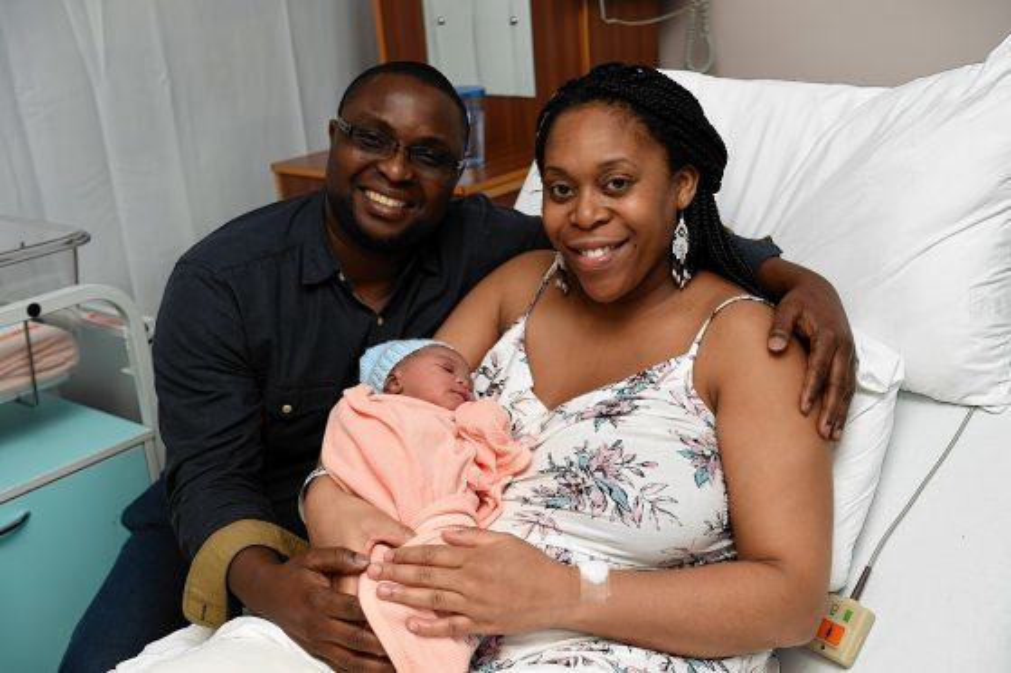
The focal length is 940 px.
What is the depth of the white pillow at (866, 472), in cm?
130.6
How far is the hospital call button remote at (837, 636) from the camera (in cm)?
122.1
